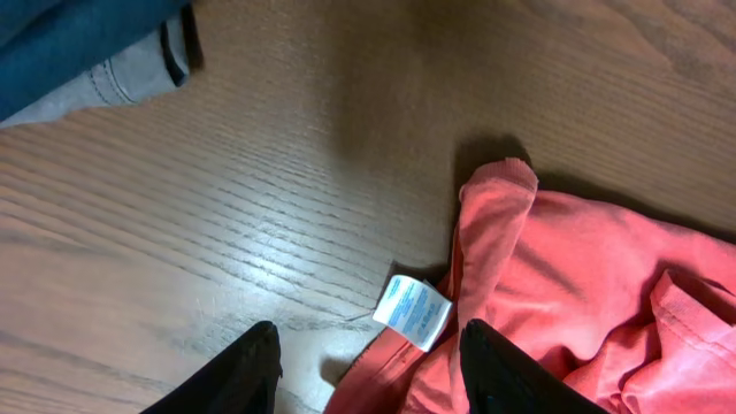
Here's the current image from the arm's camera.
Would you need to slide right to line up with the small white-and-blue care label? Yes
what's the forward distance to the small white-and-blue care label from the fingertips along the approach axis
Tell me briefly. Around 9cm to go.
